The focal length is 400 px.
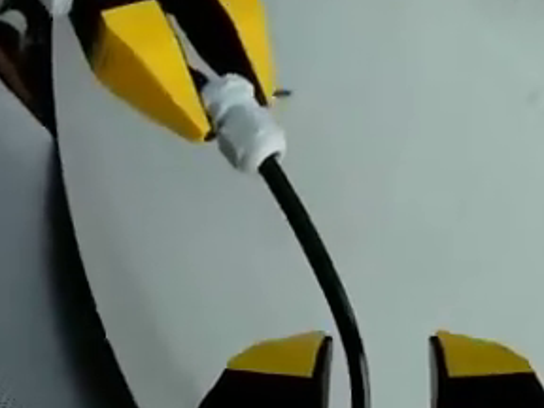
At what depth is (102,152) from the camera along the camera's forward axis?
35.9 centimetres

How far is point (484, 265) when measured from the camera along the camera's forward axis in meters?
0.310

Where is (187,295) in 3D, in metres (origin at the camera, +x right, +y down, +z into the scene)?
(-0.063, 0.067, 0.285)

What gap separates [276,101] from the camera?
421 millimetres

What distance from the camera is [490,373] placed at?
0.075 meters

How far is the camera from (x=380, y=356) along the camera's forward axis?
0.263 m

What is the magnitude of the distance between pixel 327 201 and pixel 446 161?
14.3 centimetres

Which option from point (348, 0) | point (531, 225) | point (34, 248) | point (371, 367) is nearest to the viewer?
point (371, 367)

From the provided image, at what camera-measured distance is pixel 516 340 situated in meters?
0.266

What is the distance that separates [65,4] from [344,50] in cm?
44.2

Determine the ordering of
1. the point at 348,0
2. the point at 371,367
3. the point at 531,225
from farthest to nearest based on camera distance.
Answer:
the point at 348,0, the point at 531,225, the point at 371,367

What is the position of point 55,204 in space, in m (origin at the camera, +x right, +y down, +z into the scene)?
(-0.200, 0.008, 0.329)

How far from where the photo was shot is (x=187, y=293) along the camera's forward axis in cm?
28.6

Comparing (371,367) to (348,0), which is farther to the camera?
(348,0)

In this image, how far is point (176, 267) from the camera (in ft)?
0.977

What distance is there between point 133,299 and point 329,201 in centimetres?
18.4

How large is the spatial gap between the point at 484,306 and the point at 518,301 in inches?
1.40

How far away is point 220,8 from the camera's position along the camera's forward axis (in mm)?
129

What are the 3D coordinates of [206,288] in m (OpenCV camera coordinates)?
(-0.050, 0.062, 0.290)

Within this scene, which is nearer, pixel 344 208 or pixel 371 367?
pixel 371 367

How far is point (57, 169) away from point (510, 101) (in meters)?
0.562

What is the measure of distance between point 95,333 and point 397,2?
67.4 centimetres
